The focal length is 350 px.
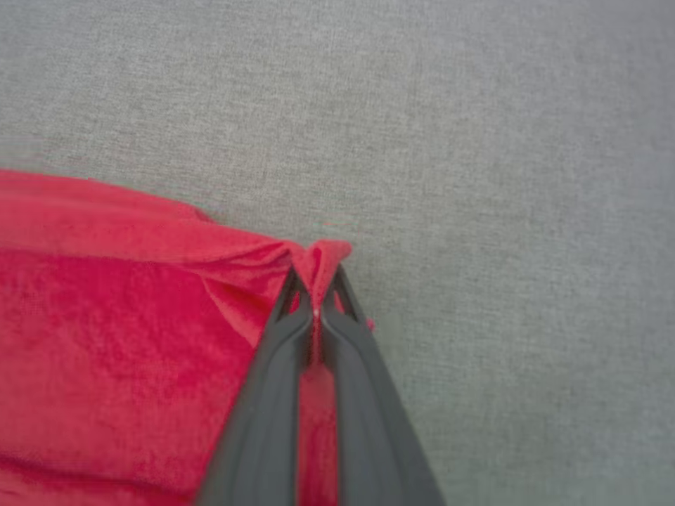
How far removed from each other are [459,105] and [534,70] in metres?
0.051

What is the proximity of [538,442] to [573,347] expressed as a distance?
0.043 metres

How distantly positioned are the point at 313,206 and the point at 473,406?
109 millimetres

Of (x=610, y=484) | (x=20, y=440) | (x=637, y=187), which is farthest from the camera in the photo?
(x=637, y=187)

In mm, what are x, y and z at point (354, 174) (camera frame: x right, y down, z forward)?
(8, -37, 163)

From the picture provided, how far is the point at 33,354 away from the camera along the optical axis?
0.441 ft

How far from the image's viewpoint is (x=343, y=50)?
0.181 metres

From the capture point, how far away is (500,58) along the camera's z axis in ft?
0.621

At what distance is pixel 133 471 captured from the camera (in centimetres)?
12.9

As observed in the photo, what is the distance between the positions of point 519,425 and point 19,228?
0.228 metres

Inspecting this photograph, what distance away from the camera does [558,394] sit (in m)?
0.152

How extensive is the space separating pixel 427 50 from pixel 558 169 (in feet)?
0.298

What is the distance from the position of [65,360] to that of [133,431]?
42mm

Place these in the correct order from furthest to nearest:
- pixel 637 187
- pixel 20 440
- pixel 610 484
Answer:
1. pixel 637 187
2. pixel 610 484
3. pixel 20 440

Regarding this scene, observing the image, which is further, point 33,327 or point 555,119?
point 555,119

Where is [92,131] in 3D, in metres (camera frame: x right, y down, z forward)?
(-0.120, -0.060, 0.157)

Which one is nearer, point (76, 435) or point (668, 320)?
point (76, 435)

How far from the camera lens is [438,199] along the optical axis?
16.4 cm

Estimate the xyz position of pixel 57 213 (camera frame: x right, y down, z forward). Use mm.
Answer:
(-118, -17, 134)

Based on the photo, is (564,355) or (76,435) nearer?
(76,435)

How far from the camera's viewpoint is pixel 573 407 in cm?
15.1

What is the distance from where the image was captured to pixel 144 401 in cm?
13.4

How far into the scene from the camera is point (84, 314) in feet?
0.454
